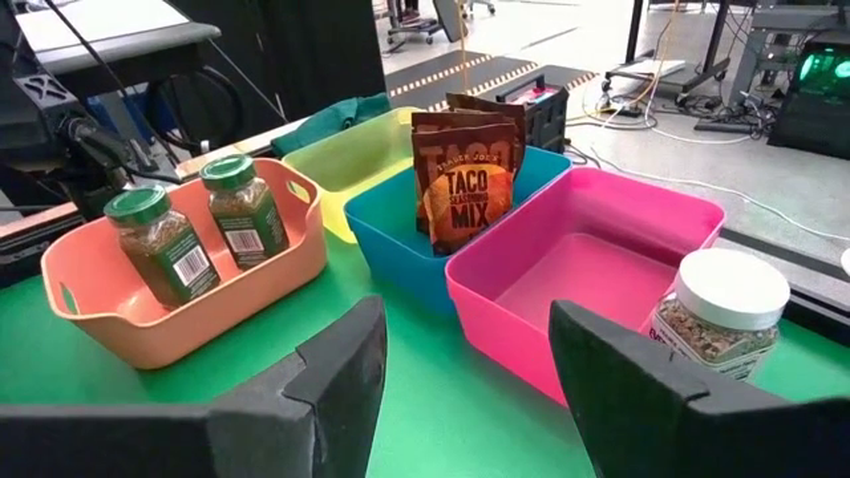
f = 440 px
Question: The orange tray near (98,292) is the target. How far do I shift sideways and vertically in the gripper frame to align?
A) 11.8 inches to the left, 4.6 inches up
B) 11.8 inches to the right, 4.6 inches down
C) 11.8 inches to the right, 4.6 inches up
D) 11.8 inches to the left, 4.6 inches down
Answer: D

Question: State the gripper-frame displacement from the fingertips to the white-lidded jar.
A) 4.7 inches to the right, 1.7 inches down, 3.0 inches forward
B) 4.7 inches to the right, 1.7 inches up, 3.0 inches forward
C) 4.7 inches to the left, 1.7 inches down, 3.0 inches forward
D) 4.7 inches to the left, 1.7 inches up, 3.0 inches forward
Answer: A

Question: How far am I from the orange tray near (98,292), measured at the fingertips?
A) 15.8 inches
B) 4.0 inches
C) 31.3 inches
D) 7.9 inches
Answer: A

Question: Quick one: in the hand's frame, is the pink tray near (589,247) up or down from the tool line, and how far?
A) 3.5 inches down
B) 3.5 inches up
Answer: A

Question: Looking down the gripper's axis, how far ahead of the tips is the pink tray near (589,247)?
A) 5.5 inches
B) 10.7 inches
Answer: B

